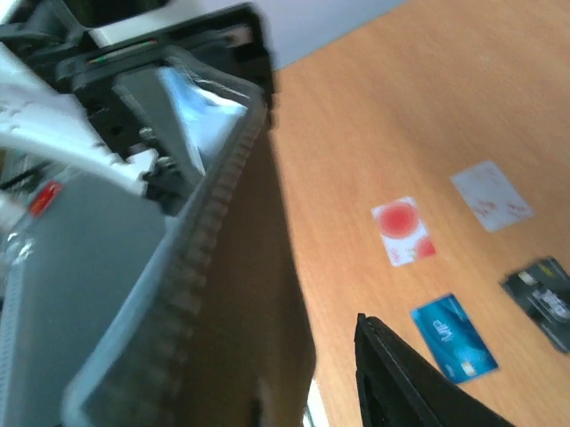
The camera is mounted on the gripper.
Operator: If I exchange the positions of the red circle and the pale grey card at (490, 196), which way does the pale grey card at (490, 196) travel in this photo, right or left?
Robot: Left.
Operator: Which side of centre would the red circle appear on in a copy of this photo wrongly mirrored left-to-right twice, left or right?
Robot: Right.
